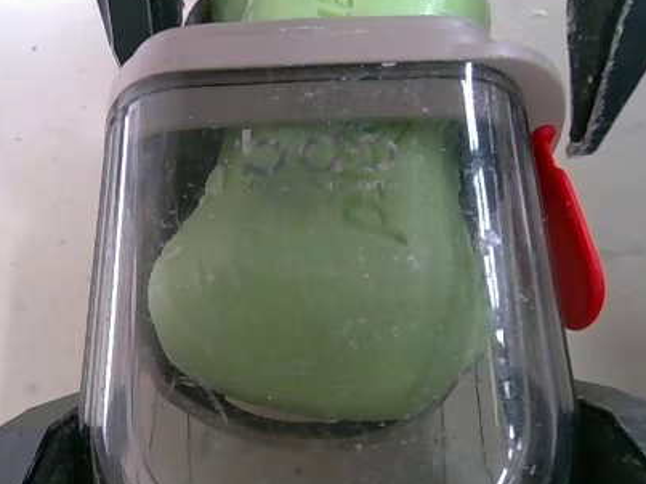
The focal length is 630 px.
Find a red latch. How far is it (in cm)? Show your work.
Location: (576, 257)
Edges: (553, 128), (588, 326)
Size in the image = sqrt((588 - 553)^2 + (326 - 128)^2) = 201 px
Physical size ≈ 3.0 cm
Distance from the camera = focal length * physical size / size in the image = 630 * 3.0 / 201 = 9.4 cm
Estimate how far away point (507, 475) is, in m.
0.072
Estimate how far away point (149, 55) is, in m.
0.090
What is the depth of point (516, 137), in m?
0.087
